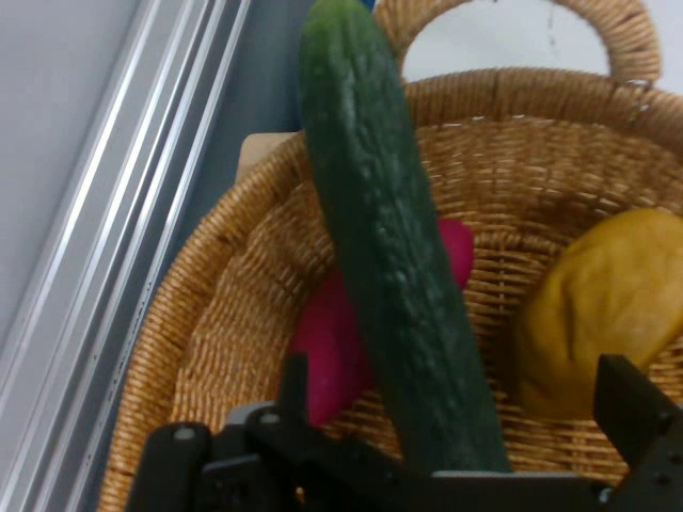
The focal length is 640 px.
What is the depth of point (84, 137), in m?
0.380
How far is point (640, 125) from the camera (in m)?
0.244
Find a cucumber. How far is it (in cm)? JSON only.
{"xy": [370, 180], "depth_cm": 21.3}
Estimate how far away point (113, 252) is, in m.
0.364
